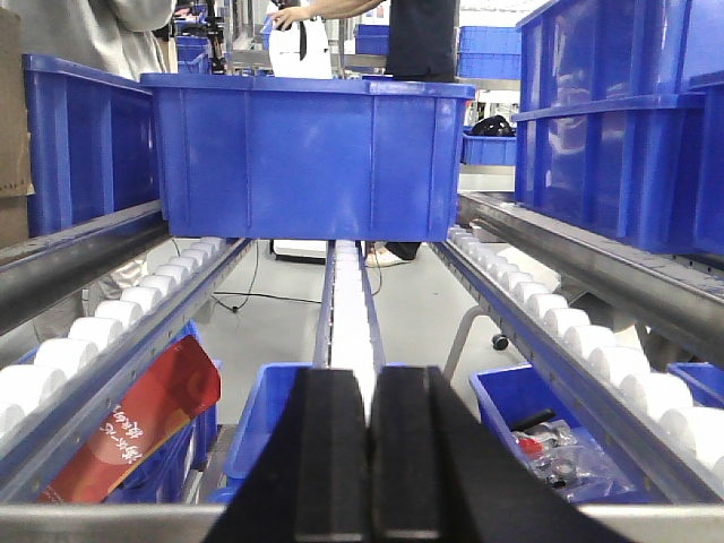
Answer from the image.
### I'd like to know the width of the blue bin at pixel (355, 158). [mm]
169 mm

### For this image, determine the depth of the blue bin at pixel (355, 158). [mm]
615 mm

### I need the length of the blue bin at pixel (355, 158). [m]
0.333 m

